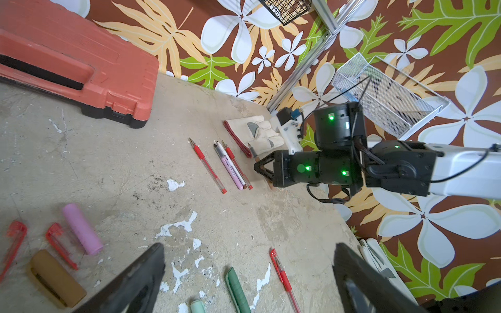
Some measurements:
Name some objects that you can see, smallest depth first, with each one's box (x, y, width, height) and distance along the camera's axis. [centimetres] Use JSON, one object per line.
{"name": "brown cylindrical object", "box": [27, 250, 60, 58], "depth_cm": 15.9}
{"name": "red pen", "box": [46, 222, 32, 48], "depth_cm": 18.1}
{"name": "pink marker", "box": [62, 203, 41, 52], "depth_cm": 18.4}
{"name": "red plastic toolbox", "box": [0, 0, 159, 128], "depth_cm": 24.0}
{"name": "red pen", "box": [270, 249, 31, 64], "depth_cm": 32.0}
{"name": "pink marker", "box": [214, 142, 29, 48], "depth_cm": 40.2}
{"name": "white wire mesh basket", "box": [331, 53, 119, 87], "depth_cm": 57.8}
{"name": "white work glove", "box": [224, 116, 60, 41], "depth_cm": 58.2}

